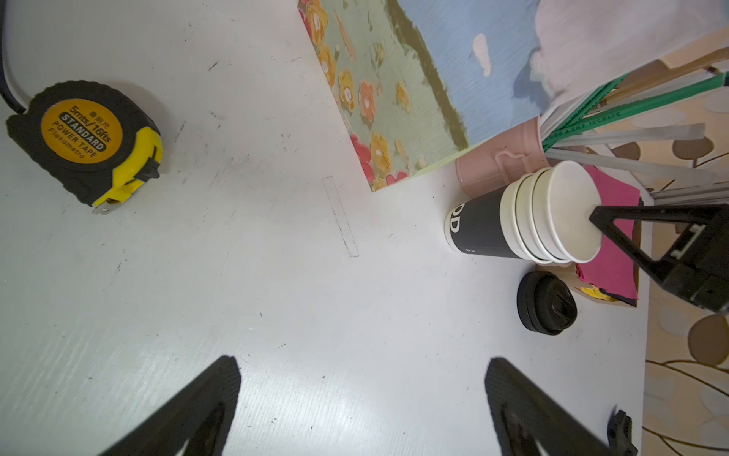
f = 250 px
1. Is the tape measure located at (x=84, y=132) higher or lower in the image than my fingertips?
higher
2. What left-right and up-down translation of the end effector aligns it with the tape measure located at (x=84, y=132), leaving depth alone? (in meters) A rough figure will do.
left by 0.19 meters / up by 0.07 meters
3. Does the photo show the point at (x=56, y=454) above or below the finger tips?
below
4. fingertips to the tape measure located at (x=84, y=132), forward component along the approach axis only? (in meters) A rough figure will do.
0.12 meters
